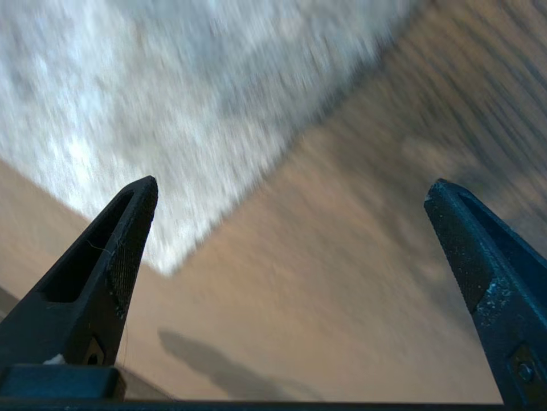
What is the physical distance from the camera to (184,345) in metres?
0.443

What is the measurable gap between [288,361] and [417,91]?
298 millimetres

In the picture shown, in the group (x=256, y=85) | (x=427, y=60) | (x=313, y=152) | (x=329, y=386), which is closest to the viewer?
(x=427, y=60)

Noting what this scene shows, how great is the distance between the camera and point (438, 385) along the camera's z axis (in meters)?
0.272

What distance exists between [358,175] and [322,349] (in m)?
0.192

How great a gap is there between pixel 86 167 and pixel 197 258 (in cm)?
10.1

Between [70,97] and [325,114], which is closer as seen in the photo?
[325,114]

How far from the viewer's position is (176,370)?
1.769ft

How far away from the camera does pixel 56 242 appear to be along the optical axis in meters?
0.374

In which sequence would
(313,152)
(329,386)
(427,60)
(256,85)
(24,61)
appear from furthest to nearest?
(329,386)
(24,61)
(313,152)
(256,85)
(427,60)

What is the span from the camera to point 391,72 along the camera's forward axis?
132 mm

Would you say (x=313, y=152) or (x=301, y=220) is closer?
(x=313, y=152)

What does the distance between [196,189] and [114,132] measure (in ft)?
0.185

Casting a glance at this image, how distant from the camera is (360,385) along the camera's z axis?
1.069ft

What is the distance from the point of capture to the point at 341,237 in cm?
20.4

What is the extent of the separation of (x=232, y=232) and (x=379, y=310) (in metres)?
0.108

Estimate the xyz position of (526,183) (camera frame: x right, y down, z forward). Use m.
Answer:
(0.097, -0.008, 0.142)

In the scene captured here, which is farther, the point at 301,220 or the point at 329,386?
the point at 329,386

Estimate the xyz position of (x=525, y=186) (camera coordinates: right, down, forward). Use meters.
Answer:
(0.098, -0.007, 0.143)

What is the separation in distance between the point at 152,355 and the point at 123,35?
1.597 ft

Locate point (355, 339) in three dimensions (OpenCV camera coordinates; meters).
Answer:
(0.061, 0.100, 0.274)

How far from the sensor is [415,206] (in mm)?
169

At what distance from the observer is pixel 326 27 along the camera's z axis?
0.408ft
